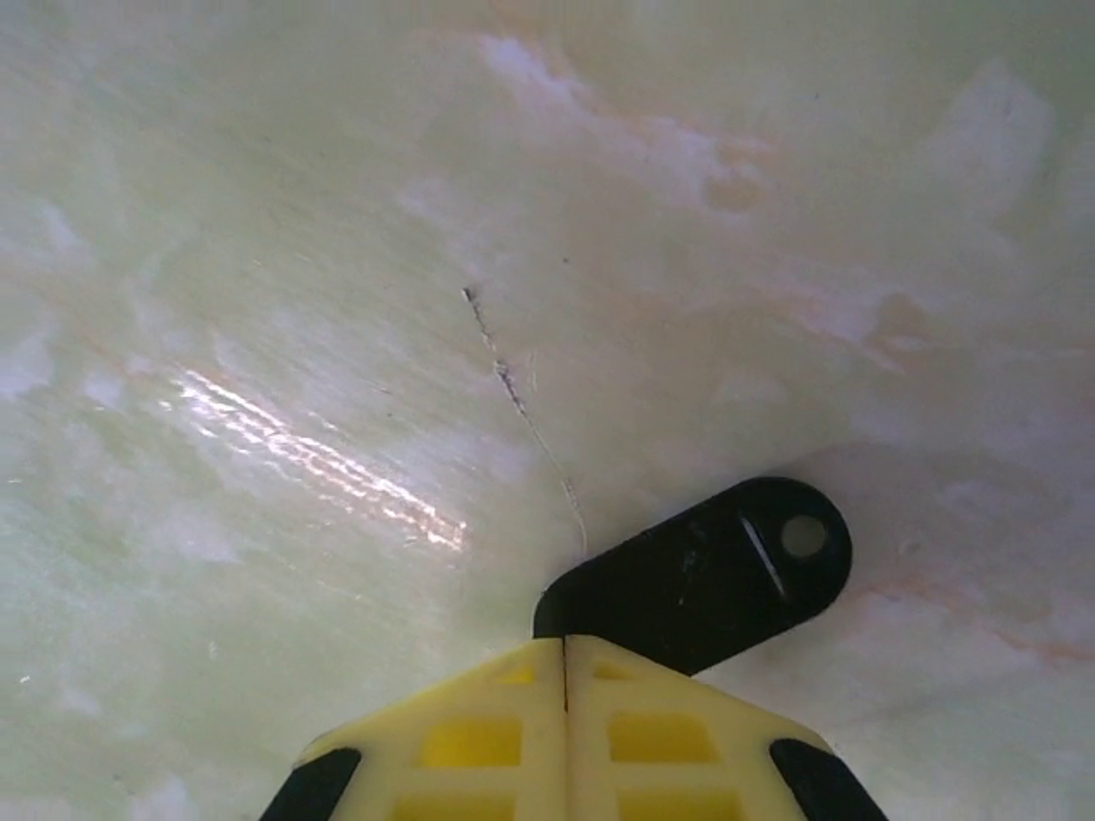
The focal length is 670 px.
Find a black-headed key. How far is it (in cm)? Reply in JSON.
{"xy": [702, 573], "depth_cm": 9.8}
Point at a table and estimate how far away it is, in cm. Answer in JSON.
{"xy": [343, 257], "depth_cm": 9.6}
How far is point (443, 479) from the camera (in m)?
0.102
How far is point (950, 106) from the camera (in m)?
0.082
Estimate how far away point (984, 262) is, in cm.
8.6
